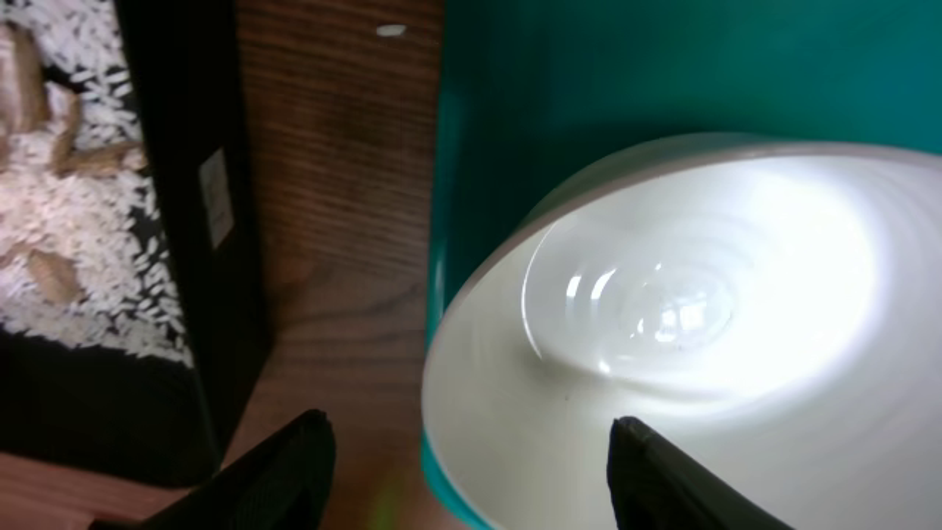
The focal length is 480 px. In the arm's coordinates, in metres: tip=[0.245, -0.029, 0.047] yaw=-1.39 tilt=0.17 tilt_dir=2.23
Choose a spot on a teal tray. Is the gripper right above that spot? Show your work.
Teal tray: at (580, 78)
Going straight down, the gripper lands at: (489, 323)
Offset right in the image ≈ 0.017 m
Offset up in the image ≈ 0.060 m
Image right, in the arm's axes = (cos(yaw), sin(yaw)) = (cos(-1.39), sin(-1.39)) = (0.180, -0.984)
Image up, in the arm's axes = (-sin(yaw), cos(yaw)) = (0.984, 0.180)
Move = offset right * image right + offset up * image up = 0.017 * (0.180, -0.984) + 0.060 * (0.984, 0.180) = (0.062, -0.006) m
New position = tip + move = (0.245, -0.029) + (0.062, -0.006) = (0.307, -0.035) m
Distance to move = sqrt(0.062^2 + (-0.006)^2) = 0.062 m
Lined up (within 0.02 m)? 0.062 >= 0.02, so no
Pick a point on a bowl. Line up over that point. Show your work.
Bowl: at (704, 299)
Going straight down, the gripper lands at: (489, 323)
Offset right in the image ≈ 0.056 m
Offset up in the image ≈ 0.006 m
Image right, in the arm's axes = (cos(yaw), sin(yaw)) = (cos(-1.39), sin(-1.39)) = (0.180, -0.984)
Image up, in the arm's axes = (-sin(yaw), cos(yaw)) = (0.984, 0.180)
Move = offset right * image right + offset up * image up = 0.056 * (0.180, -0.984) + 0.006 * (0.984, 0.180) = (0.016, -0.054) m
New position = tip + move = (0.245, -0.029) + (0.016, -0.054) = (0.261, -0.083) m
Distance to move = sqrt(0.016^2 + (-0.054)^2) = 0.056 m
Lined up to begin with (within 0.02 m)? 0.056 >= 0.02, so no
